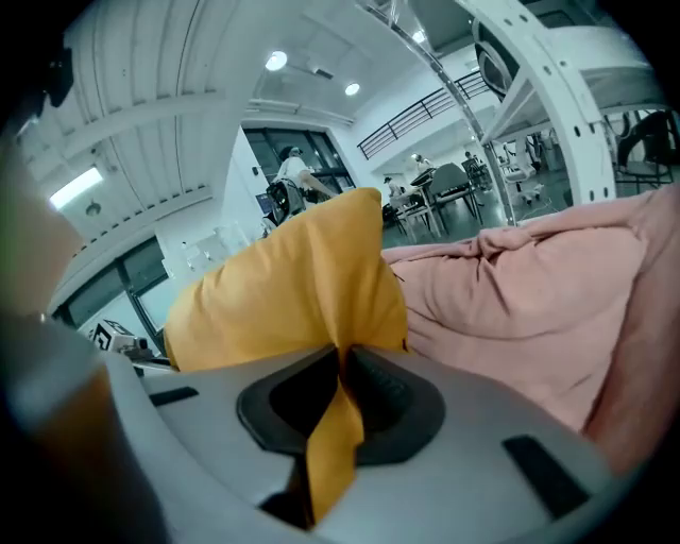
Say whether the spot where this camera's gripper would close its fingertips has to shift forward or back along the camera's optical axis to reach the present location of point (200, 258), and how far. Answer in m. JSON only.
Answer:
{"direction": "forward", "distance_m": 1.712}

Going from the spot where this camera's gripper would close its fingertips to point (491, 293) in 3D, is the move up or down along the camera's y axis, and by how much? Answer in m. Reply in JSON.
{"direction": "up", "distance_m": 0.028}

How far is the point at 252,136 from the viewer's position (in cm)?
325.7

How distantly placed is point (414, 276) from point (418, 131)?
19.867 ft

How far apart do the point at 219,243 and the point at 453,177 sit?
322.4 cm

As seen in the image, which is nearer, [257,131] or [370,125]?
[257,131]

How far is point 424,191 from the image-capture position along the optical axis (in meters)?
1.777

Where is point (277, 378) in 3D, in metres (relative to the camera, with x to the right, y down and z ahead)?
(-0.031, 0.050, 0.061)

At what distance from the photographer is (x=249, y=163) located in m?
2.808

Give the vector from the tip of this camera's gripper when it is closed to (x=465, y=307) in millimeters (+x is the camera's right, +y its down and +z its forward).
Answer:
(135, -11, 40)

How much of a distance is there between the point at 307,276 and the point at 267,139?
5484 mm

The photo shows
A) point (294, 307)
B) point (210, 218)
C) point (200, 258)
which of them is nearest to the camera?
point (294, 307)

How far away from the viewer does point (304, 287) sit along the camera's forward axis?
0.119 meters

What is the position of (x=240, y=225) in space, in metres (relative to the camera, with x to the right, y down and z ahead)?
(-1.931, -0.784, 2.553)

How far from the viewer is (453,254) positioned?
0.198 metres

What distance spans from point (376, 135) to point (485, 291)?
6608 millimetres

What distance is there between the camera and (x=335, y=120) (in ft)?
15.356

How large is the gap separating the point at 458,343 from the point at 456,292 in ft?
0.184

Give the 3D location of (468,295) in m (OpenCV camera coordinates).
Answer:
(0.131, 0.029, 0.148)

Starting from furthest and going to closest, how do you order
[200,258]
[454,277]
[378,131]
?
1. [378,131]
2. [200,258]
3. [454,277]

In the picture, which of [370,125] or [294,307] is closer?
[294,307]

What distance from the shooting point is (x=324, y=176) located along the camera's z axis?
455.4 centimetres

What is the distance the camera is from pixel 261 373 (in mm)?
62

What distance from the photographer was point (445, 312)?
161 millimetres

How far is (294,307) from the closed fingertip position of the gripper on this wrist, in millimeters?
41

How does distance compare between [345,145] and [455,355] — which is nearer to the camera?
[455,355]

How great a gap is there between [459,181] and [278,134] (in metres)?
5.079
